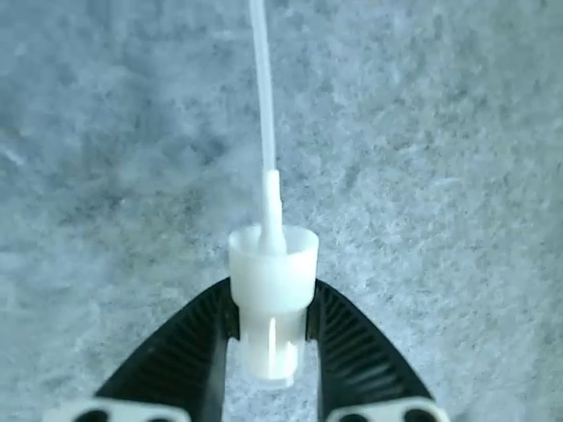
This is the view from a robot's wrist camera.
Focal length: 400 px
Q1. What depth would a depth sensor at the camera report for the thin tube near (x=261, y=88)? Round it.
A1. 13 cm

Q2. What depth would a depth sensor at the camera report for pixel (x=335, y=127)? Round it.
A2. 15 cm

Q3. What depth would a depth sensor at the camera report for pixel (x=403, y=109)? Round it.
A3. 16 cm

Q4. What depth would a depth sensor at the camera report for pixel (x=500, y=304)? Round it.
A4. 23 cm

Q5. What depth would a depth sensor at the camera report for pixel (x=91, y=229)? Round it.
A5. 13 cm

